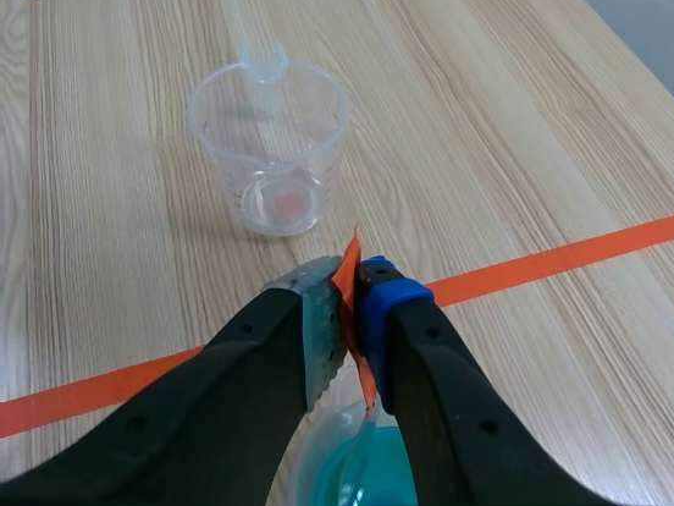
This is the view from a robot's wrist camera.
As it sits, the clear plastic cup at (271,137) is 83 millimeters tall.
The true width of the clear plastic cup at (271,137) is 85 millimeters.
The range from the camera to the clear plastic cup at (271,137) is 383 millimeters.
